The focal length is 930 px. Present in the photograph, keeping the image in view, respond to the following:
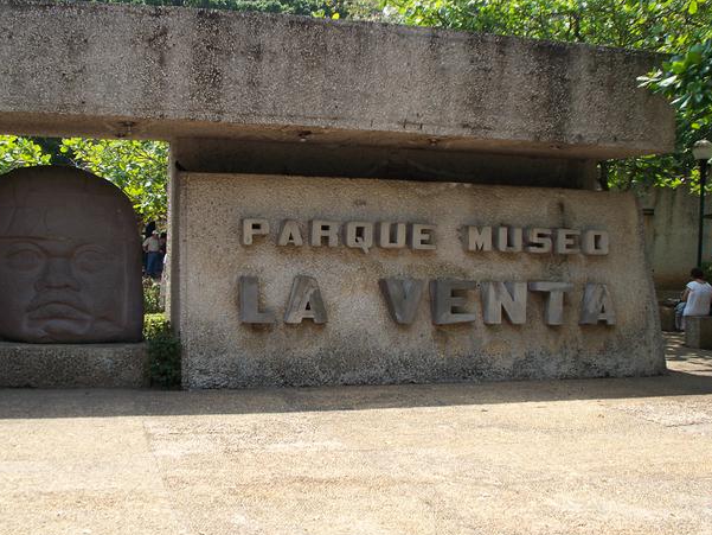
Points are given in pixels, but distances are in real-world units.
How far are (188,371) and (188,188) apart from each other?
1777mm

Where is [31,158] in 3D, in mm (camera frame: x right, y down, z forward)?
(-5745, -1928, 16299)

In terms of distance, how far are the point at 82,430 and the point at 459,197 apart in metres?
4.87

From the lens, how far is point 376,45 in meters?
9.18

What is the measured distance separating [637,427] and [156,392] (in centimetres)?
428

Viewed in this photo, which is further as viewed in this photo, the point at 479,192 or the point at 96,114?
the point at 479,192

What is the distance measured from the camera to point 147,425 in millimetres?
7138

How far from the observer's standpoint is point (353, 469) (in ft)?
19.9

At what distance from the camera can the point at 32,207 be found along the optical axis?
9.06 metres

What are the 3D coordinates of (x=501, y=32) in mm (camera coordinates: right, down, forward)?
(2353, -3790, 15082)

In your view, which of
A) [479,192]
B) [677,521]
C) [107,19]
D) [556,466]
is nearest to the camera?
[677,521]

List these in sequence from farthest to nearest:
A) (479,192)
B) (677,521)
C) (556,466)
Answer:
(479,192)
(556,466)
(677,521)

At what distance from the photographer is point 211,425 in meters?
7.27

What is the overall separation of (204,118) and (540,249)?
3.92 meters

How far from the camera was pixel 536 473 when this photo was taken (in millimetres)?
6096

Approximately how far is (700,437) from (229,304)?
4375 millimetres

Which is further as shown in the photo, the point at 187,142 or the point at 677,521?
the point at 187,142

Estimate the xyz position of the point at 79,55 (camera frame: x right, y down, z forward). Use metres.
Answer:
(-2.54, -1.95, 8.47)

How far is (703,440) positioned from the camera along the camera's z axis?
23.8 ft

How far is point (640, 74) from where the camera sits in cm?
1022

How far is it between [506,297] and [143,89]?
4.31 meters

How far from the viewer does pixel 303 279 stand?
30.5 feet

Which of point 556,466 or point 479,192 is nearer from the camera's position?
point 556,466
